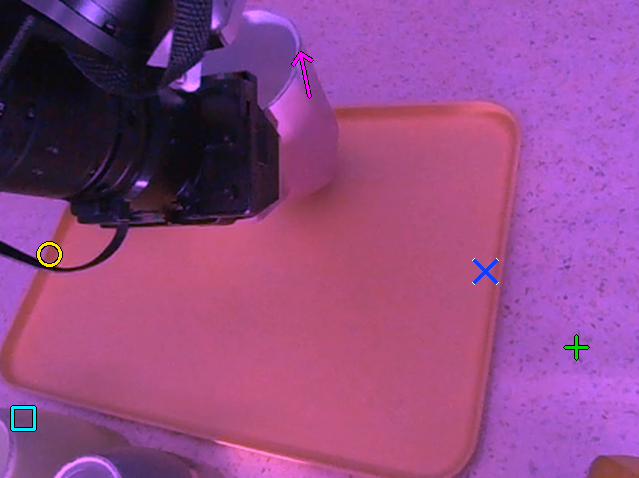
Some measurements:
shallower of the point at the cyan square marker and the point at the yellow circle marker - The point at the cyan square marker.
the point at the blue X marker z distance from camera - 38 centimetres.
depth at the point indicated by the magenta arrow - 35 centimetres.
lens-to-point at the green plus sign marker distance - 34 centimetres.
